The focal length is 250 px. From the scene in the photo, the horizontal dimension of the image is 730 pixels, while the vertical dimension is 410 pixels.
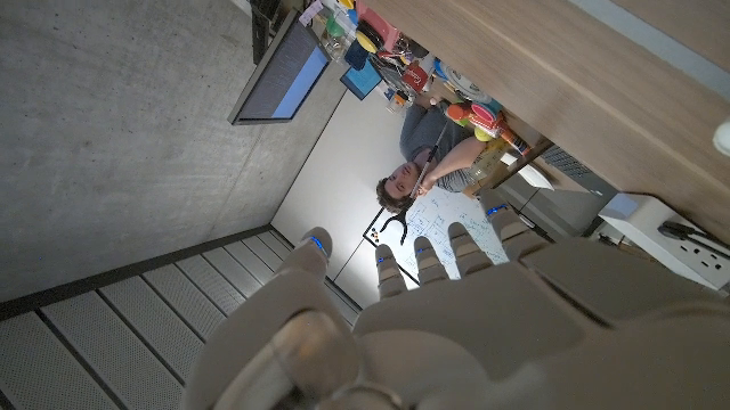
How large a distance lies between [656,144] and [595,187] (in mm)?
500

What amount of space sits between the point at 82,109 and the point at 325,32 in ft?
3.176

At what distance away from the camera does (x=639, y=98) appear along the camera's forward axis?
0.756 ft

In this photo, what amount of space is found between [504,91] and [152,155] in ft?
4.709

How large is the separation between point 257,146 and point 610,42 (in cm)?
185.1

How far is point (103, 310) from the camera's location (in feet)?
4.041

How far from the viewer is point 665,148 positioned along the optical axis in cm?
26.1

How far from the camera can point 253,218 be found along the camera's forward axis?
2362 millimetres

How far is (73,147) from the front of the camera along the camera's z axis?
2.973ft

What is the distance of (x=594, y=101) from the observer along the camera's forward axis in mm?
273

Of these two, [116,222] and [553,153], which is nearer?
[553,153]

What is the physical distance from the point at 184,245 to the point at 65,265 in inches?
24.49

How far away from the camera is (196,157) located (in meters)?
1.388

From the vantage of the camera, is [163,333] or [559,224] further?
[559,224]

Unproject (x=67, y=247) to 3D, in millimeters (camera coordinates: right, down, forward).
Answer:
(-1306, 121, 1107)

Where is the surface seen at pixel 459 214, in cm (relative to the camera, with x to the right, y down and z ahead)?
(70.0, -2.1, 190.7)

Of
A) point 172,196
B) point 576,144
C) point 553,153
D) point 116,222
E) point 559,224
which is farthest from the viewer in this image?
point 559,224

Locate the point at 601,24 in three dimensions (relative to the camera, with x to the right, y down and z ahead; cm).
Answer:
(18.1, -13.7, 19.5)

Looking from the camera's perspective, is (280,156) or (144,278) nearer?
(144,278)

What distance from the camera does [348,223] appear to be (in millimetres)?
2440

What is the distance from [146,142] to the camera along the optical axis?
1.111 meters

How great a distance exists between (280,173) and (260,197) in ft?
0.842

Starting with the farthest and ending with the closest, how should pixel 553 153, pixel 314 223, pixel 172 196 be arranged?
1. pixel 314 223
2. pixel 172 196
3. pixel 553 153
